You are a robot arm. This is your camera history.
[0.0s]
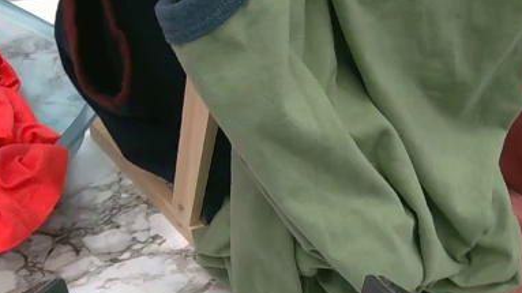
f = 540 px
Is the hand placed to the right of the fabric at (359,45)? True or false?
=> False.
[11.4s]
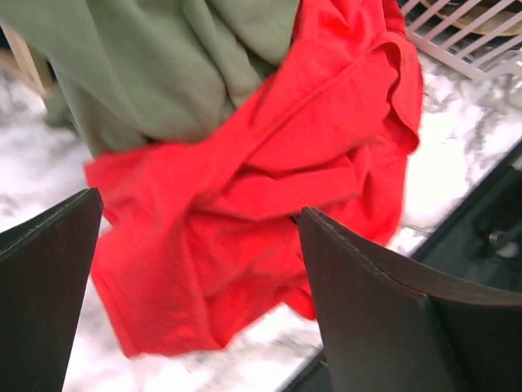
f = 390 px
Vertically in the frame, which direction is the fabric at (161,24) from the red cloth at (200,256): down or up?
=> Up.
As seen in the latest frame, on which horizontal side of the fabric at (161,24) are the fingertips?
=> Right.
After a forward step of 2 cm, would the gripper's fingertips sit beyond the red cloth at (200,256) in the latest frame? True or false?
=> False.
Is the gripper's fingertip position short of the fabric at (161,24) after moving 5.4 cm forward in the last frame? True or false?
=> True.
